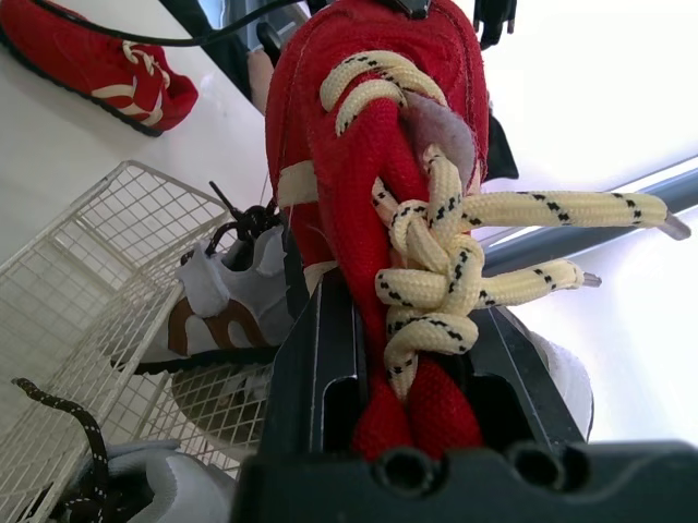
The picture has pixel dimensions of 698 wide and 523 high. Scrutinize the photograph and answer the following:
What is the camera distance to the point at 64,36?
0.356 m

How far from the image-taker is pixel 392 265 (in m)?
0.069

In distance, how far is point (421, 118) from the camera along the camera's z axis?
7.3 centimetres

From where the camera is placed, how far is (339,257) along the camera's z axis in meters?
0.070

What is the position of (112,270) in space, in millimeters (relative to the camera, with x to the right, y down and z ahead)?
(-201, 7, 362)

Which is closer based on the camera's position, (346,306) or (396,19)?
(346,306)

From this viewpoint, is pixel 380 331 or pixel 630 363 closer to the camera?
pixel 380 331

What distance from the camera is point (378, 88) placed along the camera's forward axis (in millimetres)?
73

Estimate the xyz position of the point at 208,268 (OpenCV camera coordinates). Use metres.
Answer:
(-0.063, 0.003, 0.193)

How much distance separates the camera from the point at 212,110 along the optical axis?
1.866ft

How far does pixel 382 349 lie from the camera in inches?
2.67

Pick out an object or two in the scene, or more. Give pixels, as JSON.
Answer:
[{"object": "cream laces", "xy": [436, 272]}]

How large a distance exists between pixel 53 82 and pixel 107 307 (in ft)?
0.698

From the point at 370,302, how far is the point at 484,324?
0.019 m

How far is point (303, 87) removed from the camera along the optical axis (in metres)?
0.093

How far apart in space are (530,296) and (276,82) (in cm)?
8.6

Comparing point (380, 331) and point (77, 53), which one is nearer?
point (380, 331)
